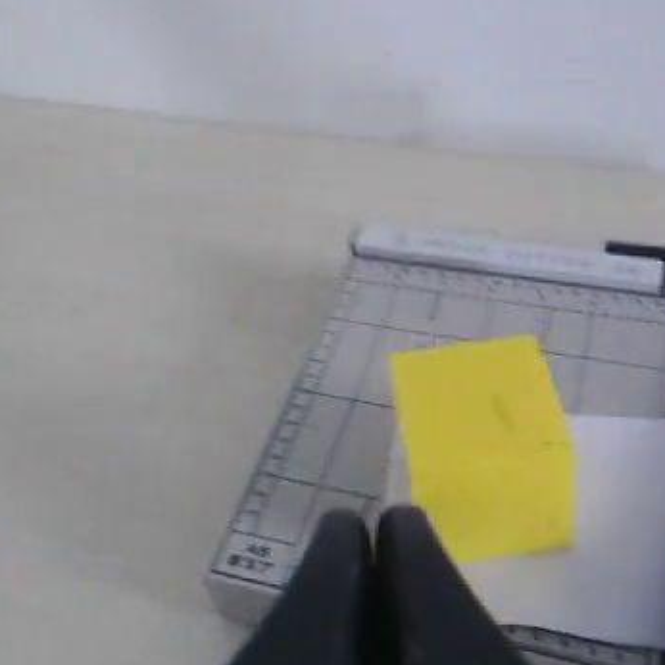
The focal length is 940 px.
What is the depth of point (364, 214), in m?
0.614
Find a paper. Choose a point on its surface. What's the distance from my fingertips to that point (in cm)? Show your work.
Where the fingertips would meet: pixel (373, 575), depth ≈ 12.0 cm
Paper: pixel (481, 416), depth ≈ 35.4 cm
Ahead = object depth − fingertip depth = 35.4 − 12.0 = 23.4 cm
Right of the fingertips ≈ 3.9 cm
Down from the fingertips ≈ 0.3 cm
Straight-line distance = √(ahead² + right² + down²) = √(23.4² + 3.9² + 0.3²) = 23.7 cm
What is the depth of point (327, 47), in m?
0.627
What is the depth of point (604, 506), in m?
0.391
